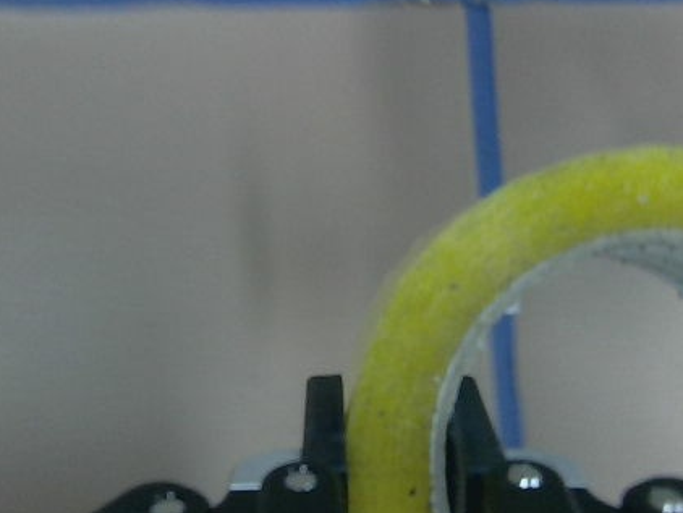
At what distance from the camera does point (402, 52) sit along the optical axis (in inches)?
9.66

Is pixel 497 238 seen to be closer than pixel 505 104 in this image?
Yes

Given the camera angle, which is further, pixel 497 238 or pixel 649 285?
pixel 649 285

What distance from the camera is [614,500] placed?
0.879 ft

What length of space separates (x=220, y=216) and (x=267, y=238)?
0.02 metres

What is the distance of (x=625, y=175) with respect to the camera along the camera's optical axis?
13.6 centimetres

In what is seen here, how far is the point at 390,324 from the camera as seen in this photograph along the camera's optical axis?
13.6 cm

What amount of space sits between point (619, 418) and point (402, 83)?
0.456ft

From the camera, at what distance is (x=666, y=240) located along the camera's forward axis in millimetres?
138

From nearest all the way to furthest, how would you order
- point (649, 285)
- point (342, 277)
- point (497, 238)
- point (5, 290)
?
1. point (497, 238)
2. point (5, 290)
3. point (342, 277)
4. point (649, 285)

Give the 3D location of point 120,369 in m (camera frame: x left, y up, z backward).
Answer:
(0.066, -0.034, -0.227)

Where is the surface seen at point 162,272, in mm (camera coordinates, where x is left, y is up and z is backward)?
(55, -5, -235)

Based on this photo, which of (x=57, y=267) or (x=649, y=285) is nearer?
(x=57, y=267)

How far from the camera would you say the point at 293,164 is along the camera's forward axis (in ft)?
0.79

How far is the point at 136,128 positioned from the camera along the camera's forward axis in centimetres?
23.0

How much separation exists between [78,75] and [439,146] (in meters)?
0.12

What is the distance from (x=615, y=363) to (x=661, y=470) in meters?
0.04

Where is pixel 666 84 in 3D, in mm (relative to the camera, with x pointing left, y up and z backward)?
(-115, 61, -267)

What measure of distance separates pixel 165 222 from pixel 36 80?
0.06 m

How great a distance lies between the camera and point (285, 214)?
24.1 centimetres

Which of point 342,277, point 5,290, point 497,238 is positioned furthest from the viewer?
point 342,277

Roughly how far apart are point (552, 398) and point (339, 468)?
0.16m

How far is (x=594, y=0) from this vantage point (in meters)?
0.26
